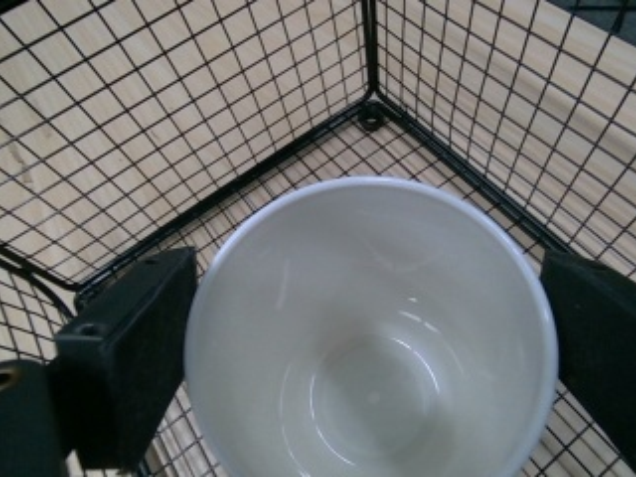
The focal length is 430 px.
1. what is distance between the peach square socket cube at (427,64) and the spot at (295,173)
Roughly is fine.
No peach square socket cube in this image
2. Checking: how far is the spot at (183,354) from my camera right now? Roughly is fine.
8 cm
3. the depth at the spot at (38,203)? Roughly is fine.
26 cm
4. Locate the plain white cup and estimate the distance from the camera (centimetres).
(370,328), 13 cm
